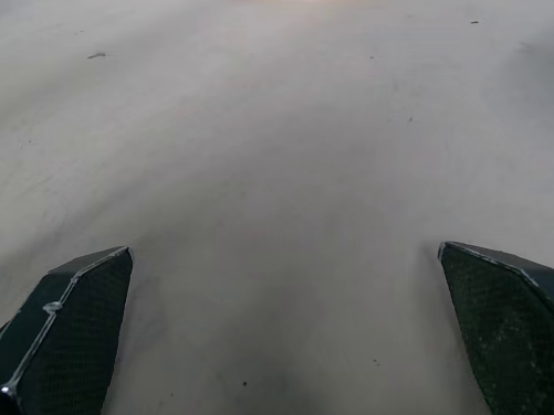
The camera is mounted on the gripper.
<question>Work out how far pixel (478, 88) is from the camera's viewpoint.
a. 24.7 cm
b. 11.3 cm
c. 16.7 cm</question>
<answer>c.</answer>
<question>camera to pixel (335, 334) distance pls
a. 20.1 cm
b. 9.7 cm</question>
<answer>b.</answer>
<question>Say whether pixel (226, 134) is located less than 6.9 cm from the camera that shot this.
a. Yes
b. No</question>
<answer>b.</answer>
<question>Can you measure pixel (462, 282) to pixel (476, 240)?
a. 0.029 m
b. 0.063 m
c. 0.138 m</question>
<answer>a.</answer>
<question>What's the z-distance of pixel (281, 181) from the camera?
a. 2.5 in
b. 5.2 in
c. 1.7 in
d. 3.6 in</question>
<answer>b.</answer>
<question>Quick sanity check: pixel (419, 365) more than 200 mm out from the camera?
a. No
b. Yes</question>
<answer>a.</answer>
